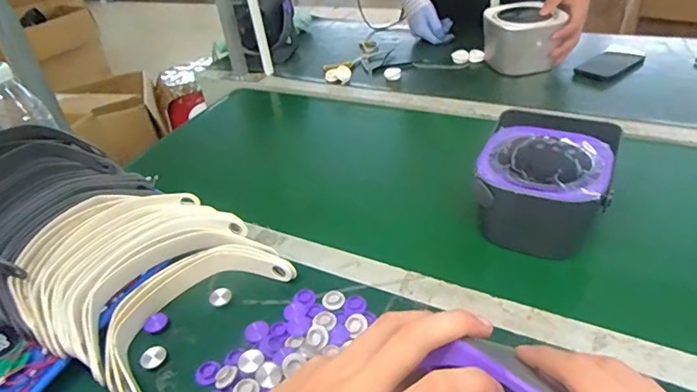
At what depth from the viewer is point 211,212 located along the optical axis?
0.606m

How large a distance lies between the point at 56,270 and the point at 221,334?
0.697 ft

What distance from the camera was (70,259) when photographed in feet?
1.829

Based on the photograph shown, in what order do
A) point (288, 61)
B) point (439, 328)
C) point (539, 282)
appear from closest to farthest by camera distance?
point (439, 328)
point (539, 282)
point (288, 61)

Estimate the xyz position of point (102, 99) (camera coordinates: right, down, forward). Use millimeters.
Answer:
(-576, -226, 1100)

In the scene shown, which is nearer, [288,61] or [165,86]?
[288,61]

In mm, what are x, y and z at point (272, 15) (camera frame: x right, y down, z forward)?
(-177, -420, 1092)

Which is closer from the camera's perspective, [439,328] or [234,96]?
[439,328]

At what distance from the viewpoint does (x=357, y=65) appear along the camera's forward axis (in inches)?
42.58

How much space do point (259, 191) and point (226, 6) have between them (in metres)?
0.407

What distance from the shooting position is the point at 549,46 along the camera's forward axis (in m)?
0.894

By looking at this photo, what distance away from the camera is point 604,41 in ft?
3.088

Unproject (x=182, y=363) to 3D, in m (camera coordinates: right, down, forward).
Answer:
(-0.173, 0.175, 0.489)

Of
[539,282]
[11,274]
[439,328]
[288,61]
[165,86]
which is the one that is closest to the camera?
[439,328]

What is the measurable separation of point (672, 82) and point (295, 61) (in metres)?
0.783

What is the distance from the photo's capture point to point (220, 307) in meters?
0.541

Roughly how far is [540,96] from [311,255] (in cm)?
60.9

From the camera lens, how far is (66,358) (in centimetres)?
47.8

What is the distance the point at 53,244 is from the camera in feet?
1.869

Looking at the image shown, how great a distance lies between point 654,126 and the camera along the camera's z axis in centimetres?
73.3

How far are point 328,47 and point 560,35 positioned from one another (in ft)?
1.852

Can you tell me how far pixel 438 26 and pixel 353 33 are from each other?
25.2 cm

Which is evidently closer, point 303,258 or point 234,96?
point 303,258
